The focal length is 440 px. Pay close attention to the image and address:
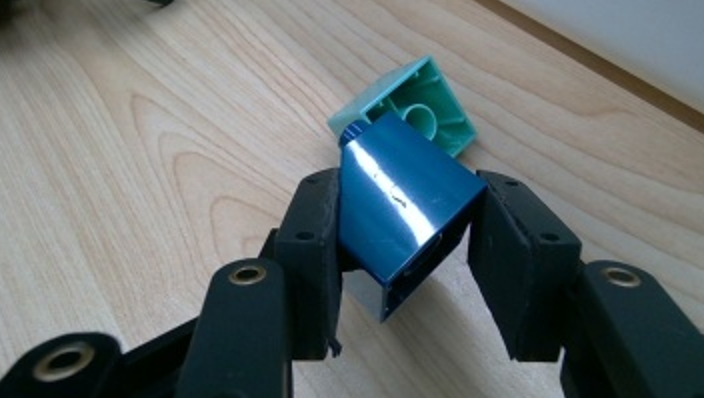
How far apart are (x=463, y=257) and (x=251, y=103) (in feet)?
0.354

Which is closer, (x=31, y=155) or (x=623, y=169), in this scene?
(x=623, y=169)

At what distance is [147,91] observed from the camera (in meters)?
0.196

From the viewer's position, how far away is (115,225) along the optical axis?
15.9 cm

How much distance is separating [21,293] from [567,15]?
213 millimetres

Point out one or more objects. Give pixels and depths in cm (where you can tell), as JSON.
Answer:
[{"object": "green brick", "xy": [413, 111]}, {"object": "dark blue brick", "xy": [405, 215], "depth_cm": 8.5}]

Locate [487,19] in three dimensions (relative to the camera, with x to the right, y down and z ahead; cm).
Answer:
(5.9, -7.9, 18.6)

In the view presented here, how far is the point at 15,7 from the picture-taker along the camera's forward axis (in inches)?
9.88

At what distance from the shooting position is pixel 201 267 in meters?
0.145

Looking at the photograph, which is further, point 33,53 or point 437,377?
point 33,53

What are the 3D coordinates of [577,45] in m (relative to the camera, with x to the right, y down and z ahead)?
(0.091, -0.062, 0.170)

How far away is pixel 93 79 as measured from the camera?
206 millimetres

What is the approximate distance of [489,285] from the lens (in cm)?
9.0

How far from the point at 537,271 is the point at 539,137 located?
93 mm

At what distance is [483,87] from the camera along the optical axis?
166 millimetres

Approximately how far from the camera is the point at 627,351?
2.06 inches

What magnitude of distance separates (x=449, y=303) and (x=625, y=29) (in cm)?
10.7

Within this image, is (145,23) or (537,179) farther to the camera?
(145,23)
